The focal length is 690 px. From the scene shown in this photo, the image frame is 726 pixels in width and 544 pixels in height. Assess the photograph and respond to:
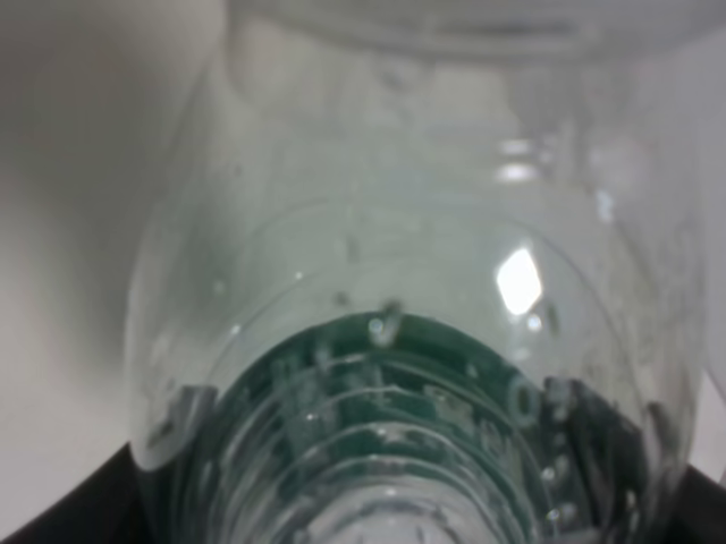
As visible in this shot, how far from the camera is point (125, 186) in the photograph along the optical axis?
8.50 inches

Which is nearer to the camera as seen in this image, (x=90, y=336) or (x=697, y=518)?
(x=697, y=518)

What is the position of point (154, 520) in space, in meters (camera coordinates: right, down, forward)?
(-0.026, 0.031, 0.086)

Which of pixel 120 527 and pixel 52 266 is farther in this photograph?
pixel 52 266

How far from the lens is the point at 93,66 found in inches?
8.32

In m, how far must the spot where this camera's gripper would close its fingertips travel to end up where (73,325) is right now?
0.12

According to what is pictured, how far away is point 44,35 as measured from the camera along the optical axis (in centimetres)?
20.4

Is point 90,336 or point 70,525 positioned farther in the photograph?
point 90,336

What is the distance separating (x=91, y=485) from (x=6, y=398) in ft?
0.41

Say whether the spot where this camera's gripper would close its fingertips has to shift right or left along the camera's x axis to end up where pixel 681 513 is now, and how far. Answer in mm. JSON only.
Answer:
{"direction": "right", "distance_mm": 33}

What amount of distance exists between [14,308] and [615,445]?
16.6cm

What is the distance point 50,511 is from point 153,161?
0.16 m

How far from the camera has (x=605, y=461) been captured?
0.10 metres

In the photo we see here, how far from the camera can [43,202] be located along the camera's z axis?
0.659 feet

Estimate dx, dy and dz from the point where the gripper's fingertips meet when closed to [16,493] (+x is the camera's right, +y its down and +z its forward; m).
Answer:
(-0.099, 0.031, 0.072)

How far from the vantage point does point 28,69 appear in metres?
0.20

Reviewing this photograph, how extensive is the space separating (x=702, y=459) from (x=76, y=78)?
356 mm

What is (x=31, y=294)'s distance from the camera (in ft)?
0.65

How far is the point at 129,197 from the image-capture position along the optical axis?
217 millimetres

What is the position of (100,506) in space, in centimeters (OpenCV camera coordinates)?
(-3.1, 2.7, 8.2)

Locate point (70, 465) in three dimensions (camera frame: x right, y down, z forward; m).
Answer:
(-0.085, 0.056, 0.201)

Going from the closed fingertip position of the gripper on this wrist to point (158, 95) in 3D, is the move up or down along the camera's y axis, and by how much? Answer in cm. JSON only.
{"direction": "up", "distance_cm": 8.6}

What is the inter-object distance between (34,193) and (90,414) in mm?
66

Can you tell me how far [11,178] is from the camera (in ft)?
0.64
